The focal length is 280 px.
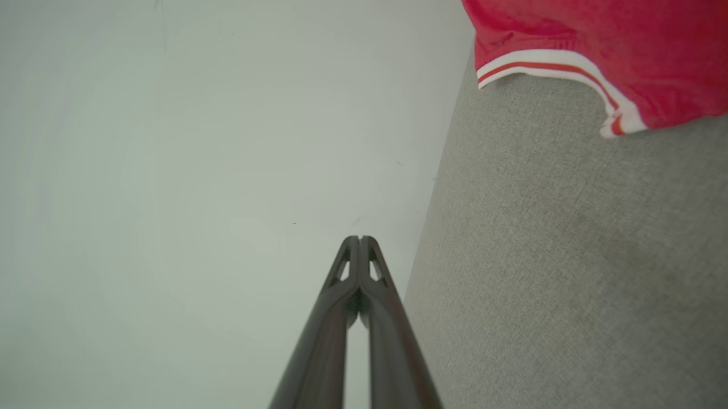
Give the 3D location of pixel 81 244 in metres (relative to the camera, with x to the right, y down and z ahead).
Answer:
(-0.776, 0.052, 0.747)

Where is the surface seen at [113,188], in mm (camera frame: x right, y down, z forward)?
(-615, -92, 675)

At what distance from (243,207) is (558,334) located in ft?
2.295

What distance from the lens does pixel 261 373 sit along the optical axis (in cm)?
101.5

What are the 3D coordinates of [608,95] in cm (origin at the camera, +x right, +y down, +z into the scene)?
(11.7, -6.2, 12.7)

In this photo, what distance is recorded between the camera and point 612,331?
0.122 m

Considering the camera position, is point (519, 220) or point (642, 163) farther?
point (519, 220)

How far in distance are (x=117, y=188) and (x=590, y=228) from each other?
90.5cm

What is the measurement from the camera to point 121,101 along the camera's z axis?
0.584 metres

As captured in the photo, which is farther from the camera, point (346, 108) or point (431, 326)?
point (346, 108)

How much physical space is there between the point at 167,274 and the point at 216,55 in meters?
0.606

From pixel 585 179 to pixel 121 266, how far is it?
103.8 cm

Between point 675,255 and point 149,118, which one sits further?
point 149,118

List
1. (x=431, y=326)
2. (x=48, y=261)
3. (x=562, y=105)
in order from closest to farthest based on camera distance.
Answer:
(x=562, y=105)
(x=431, y=326)
(x=48, y=261)

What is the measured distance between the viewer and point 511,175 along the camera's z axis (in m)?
0.205

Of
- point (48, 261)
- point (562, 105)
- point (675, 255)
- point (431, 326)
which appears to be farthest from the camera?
point (48, 261)

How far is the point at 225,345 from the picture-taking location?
0.940m

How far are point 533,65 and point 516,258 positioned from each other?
12.3 centimetres

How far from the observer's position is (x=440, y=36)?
21.25 inches

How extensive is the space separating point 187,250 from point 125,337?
0.476 metres

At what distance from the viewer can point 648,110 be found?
0.101 m

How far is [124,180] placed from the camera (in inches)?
26.21

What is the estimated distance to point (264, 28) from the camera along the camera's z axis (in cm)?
53.1
